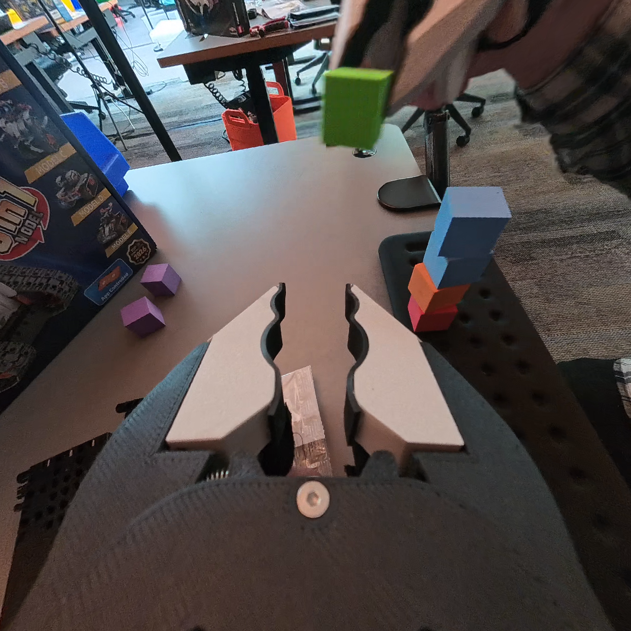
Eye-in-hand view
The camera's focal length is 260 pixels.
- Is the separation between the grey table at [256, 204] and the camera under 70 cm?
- Yes.
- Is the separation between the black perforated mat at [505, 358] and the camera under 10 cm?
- No.
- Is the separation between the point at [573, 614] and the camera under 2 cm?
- No.
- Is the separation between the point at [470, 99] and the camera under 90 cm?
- No.
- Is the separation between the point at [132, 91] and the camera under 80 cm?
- No.
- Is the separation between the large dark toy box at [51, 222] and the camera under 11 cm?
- No.
